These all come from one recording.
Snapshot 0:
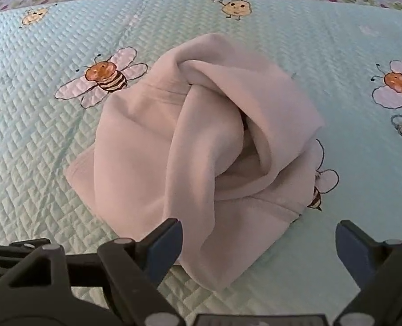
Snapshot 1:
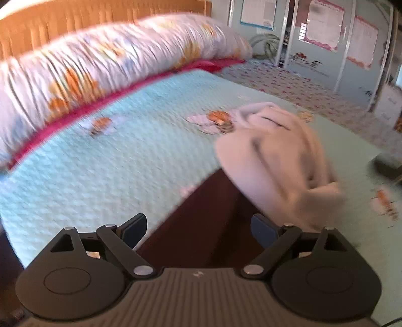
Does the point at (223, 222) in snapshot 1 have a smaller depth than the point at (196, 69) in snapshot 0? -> Yes.
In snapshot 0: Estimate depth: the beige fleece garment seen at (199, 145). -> ~10.4 inches.
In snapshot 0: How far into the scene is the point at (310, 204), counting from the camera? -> ~15.1 inches.
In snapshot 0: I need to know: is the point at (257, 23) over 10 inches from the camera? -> Yes.
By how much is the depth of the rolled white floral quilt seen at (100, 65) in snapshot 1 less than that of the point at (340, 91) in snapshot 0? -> 4.1 inches.
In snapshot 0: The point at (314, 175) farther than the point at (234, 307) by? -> ~1.9 inches.
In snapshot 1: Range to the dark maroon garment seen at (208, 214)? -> ~9.9 inches.
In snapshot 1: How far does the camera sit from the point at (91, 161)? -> ~13.9 inches.
